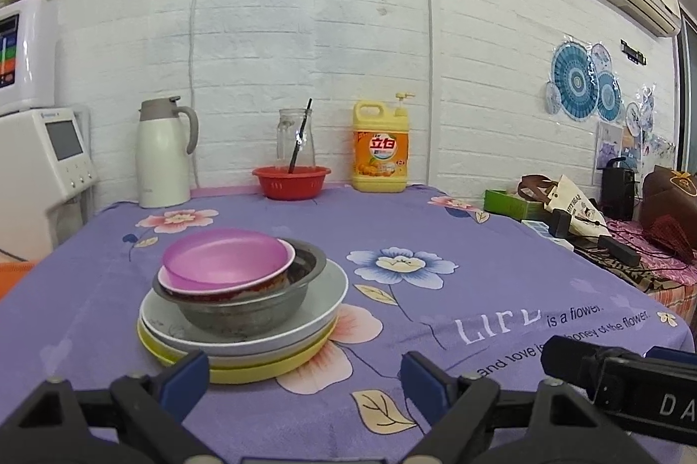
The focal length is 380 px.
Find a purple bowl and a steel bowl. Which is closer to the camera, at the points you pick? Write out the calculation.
Purple bowl: pixel (212, 260), depth ≈ 32.2 cm
Steel bowl: pixel (237, 318), depth ≈ 26.3 cm
Comparison: 26.3 < 32.2
Closer: steel bowl
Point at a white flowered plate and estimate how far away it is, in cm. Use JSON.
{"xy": [326, 291], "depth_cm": 31.1}
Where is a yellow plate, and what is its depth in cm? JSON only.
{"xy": [234, 375], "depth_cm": 25.4}
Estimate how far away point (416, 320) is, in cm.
35.1
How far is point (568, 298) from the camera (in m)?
0.377
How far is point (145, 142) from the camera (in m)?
0.763
